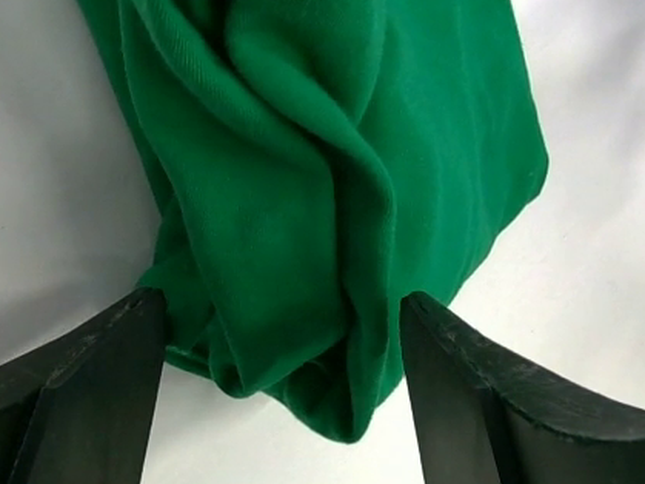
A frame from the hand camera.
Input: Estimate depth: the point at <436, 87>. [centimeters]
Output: 17.4 cm
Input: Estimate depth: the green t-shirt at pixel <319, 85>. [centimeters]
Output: 12.2 cm
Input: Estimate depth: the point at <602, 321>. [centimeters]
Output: 36.6 cm
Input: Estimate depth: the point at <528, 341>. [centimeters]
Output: 31.5 cm
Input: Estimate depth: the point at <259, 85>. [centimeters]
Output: 11.7 cm
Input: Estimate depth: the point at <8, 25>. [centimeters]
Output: 13.8 cm
